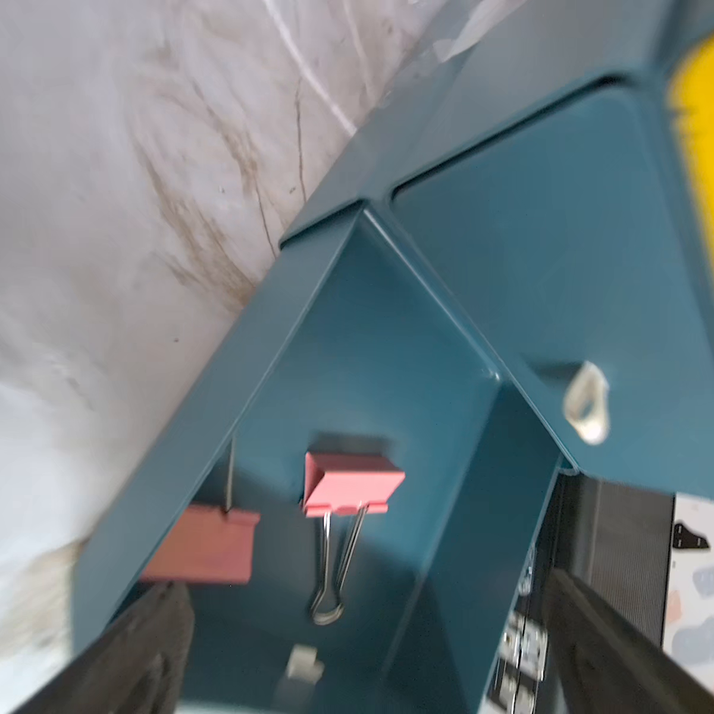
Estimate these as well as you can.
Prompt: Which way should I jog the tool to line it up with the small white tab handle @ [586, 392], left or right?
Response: It's right for the small white tab handle @ [586, 392].

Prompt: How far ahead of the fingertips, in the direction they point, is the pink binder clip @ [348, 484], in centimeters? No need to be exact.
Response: The pink binder clip @ [348, 484] is 9 cm ahead.

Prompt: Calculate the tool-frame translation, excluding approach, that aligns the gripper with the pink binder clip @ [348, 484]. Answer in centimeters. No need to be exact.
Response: To center the pink binder clip @ [348, 484] on the tool axis, the gripper moves 1 cm left and 4 cm down.

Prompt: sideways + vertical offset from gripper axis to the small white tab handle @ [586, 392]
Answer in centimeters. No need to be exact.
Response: In gripper coordinates, pointing the fingers straight at the small white tab handle @ [586, 392] calls for a shift of 7 cm right and 2 cm up.

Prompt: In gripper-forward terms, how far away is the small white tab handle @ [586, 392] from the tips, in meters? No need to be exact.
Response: The small white tab handle @ [586, 392] is 0.06 m ahead.

